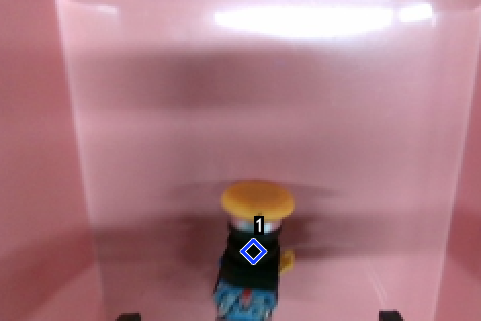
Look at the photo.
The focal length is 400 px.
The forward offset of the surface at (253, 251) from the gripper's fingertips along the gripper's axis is 5 centimetres.
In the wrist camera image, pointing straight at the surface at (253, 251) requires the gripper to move up.
